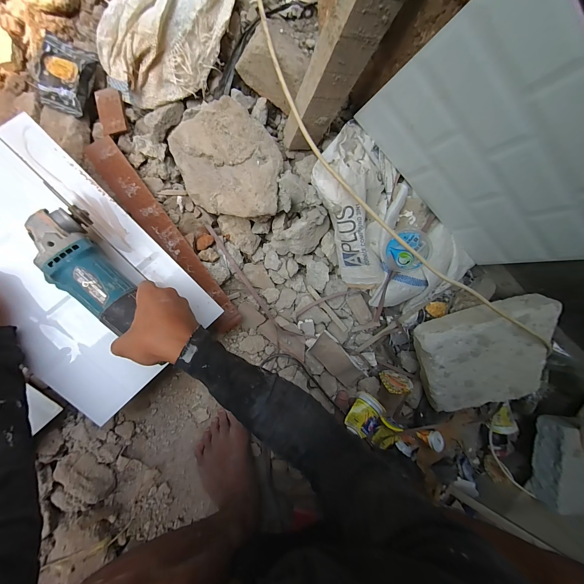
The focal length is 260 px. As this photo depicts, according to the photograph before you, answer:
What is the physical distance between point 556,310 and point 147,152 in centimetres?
79.2

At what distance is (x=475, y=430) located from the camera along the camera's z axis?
0.759m

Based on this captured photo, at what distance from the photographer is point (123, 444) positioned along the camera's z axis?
481mm

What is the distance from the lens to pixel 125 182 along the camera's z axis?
460mm

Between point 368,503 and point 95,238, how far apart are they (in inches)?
18.58

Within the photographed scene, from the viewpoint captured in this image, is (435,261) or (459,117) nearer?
(459,117)

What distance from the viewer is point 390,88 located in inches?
13.86

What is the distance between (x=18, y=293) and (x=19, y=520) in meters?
0.277

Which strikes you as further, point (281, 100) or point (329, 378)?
point (329, 378)

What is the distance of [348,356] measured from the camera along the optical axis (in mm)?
581

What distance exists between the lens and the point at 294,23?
419 millimetres

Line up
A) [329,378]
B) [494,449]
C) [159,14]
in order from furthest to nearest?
[494,449], [329,378], [159,14]

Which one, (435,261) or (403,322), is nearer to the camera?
(435,261)

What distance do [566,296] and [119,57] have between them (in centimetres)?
85.9

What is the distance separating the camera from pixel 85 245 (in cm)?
32.8

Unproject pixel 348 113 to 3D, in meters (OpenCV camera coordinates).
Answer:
(0.100, -0.320, 0.465)

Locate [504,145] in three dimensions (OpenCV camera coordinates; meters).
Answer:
(0.270, -0.186, 0.331)

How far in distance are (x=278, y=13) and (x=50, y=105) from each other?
0.423 metres

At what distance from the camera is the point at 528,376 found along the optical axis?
0.527m

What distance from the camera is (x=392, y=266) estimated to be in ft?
1.455

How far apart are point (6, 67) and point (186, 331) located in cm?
62.1

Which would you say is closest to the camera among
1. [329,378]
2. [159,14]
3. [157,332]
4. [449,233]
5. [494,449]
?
[157,332]

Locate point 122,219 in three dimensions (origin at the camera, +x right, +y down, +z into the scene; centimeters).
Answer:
(-26.2, -11.2, 40.1)
